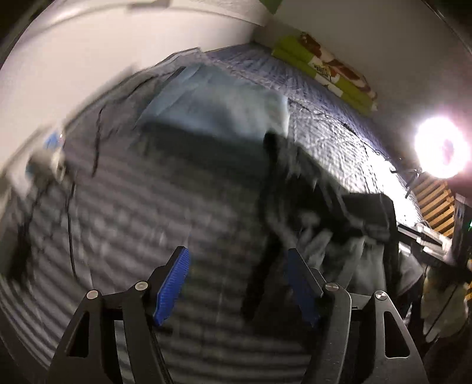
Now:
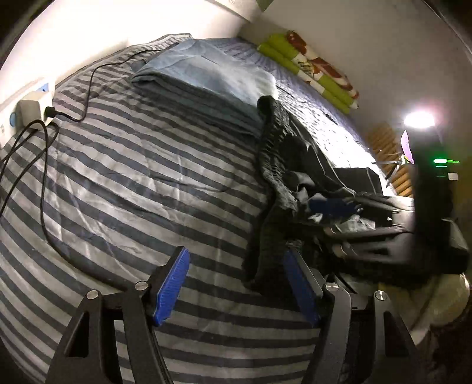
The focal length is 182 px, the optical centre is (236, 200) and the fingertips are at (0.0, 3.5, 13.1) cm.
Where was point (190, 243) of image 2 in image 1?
[197, 287]
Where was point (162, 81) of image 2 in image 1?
[164, 126]
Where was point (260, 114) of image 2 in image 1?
[266, 152]
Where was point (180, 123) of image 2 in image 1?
[187, 168]
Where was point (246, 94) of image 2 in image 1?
[253, 128]
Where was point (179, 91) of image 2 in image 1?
[183, 133]
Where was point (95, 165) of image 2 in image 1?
[112, 223]
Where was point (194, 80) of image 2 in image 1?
[196, 120]
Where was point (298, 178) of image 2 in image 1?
[300, 222]
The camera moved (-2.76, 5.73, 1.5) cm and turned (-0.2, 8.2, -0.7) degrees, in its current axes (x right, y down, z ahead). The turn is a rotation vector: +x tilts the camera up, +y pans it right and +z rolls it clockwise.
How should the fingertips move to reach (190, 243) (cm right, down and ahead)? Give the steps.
Match in image 1: (197, 287)
Lens distortion: too large to triangulate
Depth ≈ 15.4 cm
Right of the camera ≈ -4.1 cm
Down from the camera ≈ 3.8 cm
From the fingertips = (right, down, depth) - fingertips = (-4.1, 3.8, 15.4) - (0.0, 3.5, 13.1) = (-4.1, 0.3, 2.3) cm
Is that point where the fingertips would close? no
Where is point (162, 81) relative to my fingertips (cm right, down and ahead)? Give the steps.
Match in image 1: (164, 126)
Lens distortion: too large to triangulate
Depth ≈ 19.7 cm
Right of the camera ≈ -10.4 cm
Down from the camera ≈ -16.6 cm
From the fingertips = (right, down, depth) - fingertips = (-10.4, -16.6, 19.7) - (0.0, 3.5, 13.1) = (-10.4, -20.1, 6.6) cm
Is that point where the fingertips would close? no
